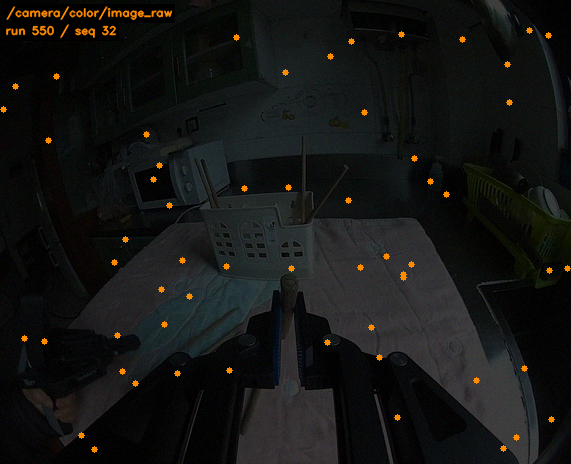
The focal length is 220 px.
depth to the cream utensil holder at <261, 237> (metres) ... 0.36
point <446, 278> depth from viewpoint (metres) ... 0.33
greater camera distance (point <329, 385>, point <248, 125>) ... point <248, 125>
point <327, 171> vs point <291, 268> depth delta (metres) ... 0.65
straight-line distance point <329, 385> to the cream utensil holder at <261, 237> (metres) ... 0.31
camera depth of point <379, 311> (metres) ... 0.30
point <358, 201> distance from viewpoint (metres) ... 0.74
